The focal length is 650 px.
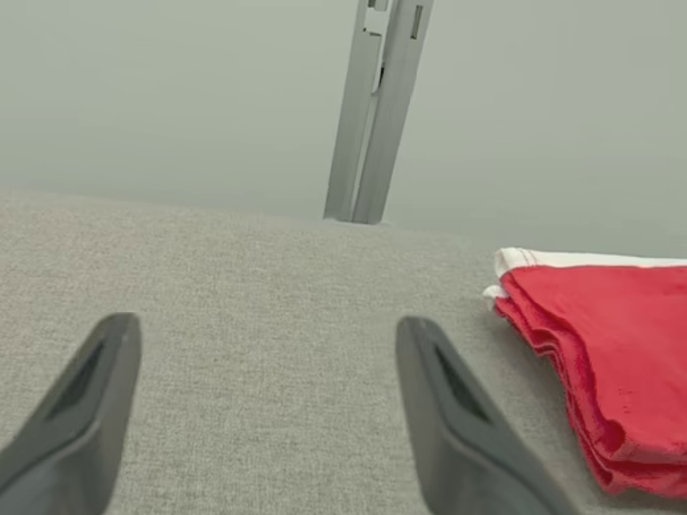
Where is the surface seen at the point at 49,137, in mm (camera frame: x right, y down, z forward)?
(-355, -148, 748)

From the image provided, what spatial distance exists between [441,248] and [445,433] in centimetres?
40.9

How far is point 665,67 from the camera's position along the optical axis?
80.4 centimetres

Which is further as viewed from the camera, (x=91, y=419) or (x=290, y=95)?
(x=290, y=95)

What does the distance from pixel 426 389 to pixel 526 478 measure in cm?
2.0

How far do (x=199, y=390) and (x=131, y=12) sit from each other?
552 mm

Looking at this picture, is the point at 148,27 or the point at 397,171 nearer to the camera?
the point at 148,27

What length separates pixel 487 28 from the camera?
0.760m

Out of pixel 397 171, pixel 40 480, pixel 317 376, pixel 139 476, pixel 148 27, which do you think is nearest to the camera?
pixel 40 480

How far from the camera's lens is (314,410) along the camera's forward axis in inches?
11.58

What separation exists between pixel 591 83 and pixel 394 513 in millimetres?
680

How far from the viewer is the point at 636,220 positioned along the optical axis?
2.942 feet

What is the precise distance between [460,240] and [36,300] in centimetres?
31.4

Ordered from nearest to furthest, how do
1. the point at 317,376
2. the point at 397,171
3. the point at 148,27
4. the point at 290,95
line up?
the point at 317,376, the point at 148,27, the point at 290,95, the point at 397,171

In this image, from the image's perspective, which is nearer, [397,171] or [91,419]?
[91,419]

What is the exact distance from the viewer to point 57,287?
13.69 inches

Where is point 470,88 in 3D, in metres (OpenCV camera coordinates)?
(0.144, -0.195, 0.788)

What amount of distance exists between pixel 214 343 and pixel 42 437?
0.254 metres

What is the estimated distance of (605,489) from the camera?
10.73 inches

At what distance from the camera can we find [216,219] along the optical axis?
1.584 feet

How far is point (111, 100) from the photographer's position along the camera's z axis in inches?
29.12

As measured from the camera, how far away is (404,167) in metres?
0.825

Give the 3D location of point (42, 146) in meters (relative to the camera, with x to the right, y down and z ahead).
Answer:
(-0.366, -0.138, 0.754)
